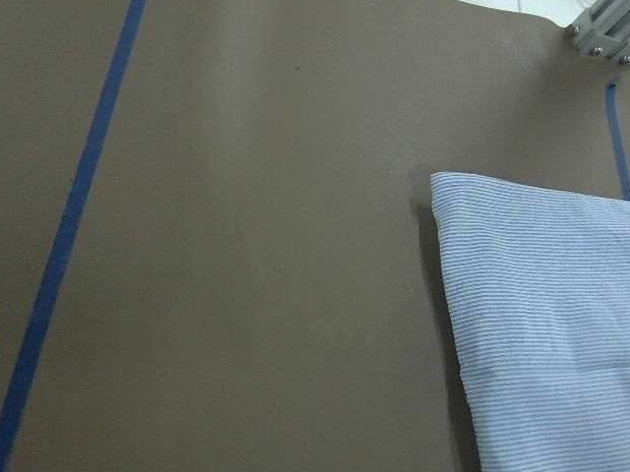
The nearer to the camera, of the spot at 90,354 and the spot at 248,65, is the spot at 90,354.
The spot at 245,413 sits 10.0 inches from the camera.
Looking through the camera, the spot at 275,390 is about 10.3 inches away.
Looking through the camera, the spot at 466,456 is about 10.7 inches away.
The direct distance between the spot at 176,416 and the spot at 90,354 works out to 2.2 inches.
